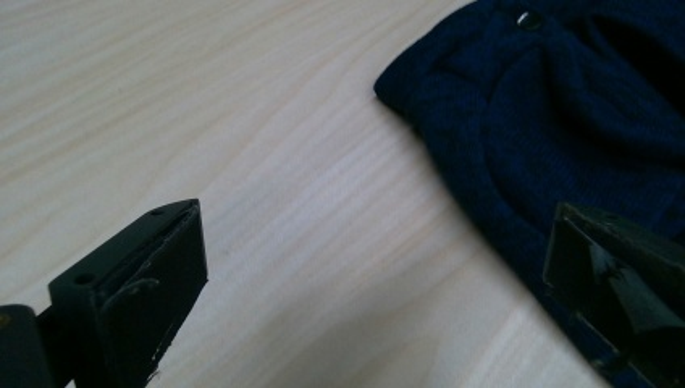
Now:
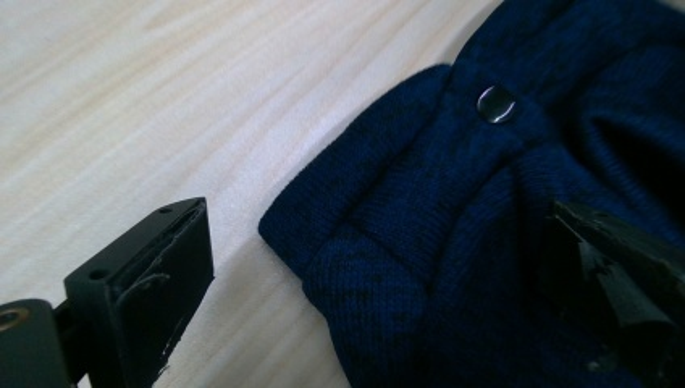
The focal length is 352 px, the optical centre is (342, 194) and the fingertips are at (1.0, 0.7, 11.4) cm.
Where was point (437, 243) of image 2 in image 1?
[493, 76]
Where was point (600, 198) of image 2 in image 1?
[598, 62]
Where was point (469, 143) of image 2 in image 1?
[511, 35]
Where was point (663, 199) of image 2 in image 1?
[645, 73]
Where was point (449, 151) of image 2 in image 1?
[499, 35]
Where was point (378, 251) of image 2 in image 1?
[456, 77]
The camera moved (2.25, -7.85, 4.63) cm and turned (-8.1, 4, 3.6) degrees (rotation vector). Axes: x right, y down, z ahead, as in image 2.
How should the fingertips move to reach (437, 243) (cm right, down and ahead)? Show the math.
Same point in image 1: (493, 76)
Lens distortion: small
Corrected for the turn = (493, 76) rotated by (8.1, -4, -3.6) degrees = (463, 13)
Disparity in y = 13 − 243 = -230 px
Pixels from centre = 13 − 194 = -181 px
Depth = (focal length × move down − pixels from centre × move ahead) ÷ disparity = (352 × (-7.85) − (-181) × 4.63) ÷ (-230) = (-2763.2 − (-838.03)) ÷ (-230) = -1925.17 ÷ (-230) = 8.4 cm
Right of the camera = (x − centre x) × depth ÷ focal length = (437 − 342) × 8.4 ÷ 352 = 2.3 cm
Down from the camera = (y − centre y) × depth ÷ focal length = (243 − 194) × 8.4 ÷ 352 = 1.2 cm
From the fingertips = (right, down, depth) − fingertips = (2.3, 1.2, 8.4) − (1.0, 0.7, 11.4) = (1.3, 0.5, -3.0) cm
Between the fingers? maybe
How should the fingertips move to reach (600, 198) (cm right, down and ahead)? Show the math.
Same point in image 1: (598, 62)
Lens distortion: small
Corrected for the turn = (598, 62) rotated by (8.1, -4, -3.6) degrees = (567, -6)
Disparity in y = -6 − 198 = -204 px
Pixels from centre = -6 − 194 = -200 px
Depth = (focal length × move down − pixels from centre × move ahead) ÷ disparity = (352 × (-7.85) − (-200) × 4.63) ÷ (-204) = (-2763.2 − (-926)) ÷ (-204) = -1837.2 ÷ (-204) = 9.0 cm
Right of the camera = (x − centre x) × depth ÷ focal length = (600 − 342) × 9.0 ÷ 352 = 6.6 cm
Down from the camera = (y − centre y) × depth ÷ focal length = (198 − 194) × 9.0 ÷ 352 = 0.1 cm
From the fingertips = (right, down, depth) − fingertips = (6.6, 0.1, 9.0) − (1.0, 0.7, 11.4) = (5.6, -0.6, -2.4) cm
Between the fingers? no
